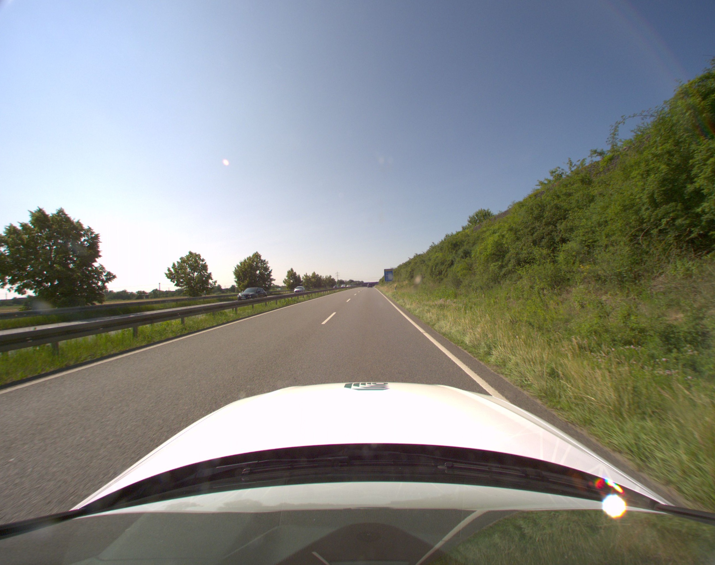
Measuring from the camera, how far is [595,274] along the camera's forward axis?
7868mm

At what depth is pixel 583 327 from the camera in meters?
6.21

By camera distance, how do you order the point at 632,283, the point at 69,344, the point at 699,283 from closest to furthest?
the point at 699,283 → the point at 69,344 → the point at 632,283

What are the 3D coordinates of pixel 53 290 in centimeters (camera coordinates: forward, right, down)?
(1747, -2021, 60)

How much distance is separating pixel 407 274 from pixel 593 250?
118 feet

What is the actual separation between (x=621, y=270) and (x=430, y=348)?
5.77 m

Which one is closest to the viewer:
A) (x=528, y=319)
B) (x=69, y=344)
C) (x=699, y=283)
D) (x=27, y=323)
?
(x=699, y=283)

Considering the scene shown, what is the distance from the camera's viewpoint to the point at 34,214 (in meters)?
17.7

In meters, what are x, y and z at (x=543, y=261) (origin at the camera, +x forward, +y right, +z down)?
(10.14, 6.84, -0.71)

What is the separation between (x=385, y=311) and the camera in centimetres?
1408

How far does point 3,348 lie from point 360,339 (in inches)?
267

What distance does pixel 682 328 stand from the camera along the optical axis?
4.80 meters

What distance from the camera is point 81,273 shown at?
60.7ft

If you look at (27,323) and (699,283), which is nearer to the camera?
(699,283)

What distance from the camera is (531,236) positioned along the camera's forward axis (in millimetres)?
11284

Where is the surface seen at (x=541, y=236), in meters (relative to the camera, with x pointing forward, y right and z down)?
(11.10, 7.43, -1.84)

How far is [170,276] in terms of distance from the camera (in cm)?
3160

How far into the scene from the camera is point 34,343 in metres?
5.13

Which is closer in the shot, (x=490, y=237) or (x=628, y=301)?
(x=628, y=301)

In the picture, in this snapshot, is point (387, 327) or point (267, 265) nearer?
point (387, 327)

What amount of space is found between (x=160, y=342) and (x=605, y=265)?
41.9ft

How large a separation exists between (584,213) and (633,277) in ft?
12.3

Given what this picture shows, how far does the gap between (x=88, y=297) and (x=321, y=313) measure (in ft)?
60.5
